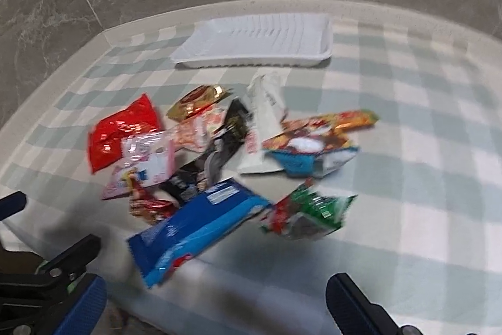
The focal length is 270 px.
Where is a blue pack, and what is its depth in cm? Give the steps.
Pixel: (171, 242)
Opposite edges: (137, 265), (252, 192)
Apparent size = √((252 − 137)² + (265 − 192)²) = 136 px
Physical size ≈ 11.8 cm
Depth = focal length × physical size / apparent size = 270 × 11.8 / 136 = 23.4 cm
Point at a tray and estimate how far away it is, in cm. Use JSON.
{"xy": [300, 40], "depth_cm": 40.9}
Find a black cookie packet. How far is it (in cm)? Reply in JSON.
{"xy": [198, 174], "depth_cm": 24.6}
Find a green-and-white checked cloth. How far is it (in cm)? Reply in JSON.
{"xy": [438, 239], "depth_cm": 17.6}
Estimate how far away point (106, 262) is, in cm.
26.1
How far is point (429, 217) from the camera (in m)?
0.189
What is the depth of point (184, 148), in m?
0.308
